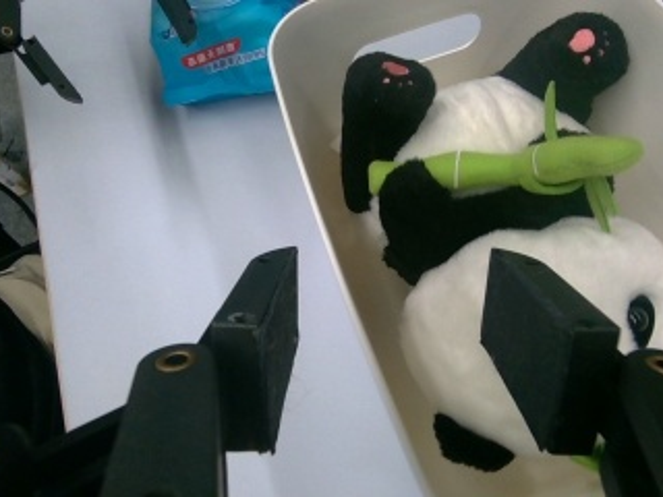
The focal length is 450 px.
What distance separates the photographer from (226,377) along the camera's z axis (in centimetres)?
7.3

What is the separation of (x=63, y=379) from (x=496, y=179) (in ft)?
1.032

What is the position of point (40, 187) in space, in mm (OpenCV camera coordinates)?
(-250, -53, 395)

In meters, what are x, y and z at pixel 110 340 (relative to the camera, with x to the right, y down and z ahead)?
(-0.158, 0.066, 0.328)

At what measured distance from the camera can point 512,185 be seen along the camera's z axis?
0.693ft

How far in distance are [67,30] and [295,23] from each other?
1.253 ft

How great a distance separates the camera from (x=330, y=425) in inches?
11.16

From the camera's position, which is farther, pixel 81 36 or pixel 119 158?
pixel 81 36

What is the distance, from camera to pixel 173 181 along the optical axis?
0.380m

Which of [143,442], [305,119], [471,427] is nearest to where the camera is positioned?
[143,442]

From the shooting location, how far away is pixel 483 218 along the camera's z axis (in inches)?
8.64

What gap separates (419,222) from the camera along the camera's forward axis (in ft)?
0.714

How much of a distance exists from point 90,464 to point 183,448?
21mm

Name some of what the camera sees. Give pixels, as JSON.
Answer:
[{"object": "panda", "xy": [562, 264]}]

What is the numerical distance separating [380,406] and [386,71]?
0.198 m

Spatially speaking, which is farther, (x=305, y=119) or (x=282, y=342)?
(x=305, y=119)

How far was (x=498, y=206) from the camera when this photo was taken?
8.51 inches

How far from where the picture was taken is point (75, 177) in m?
0.395
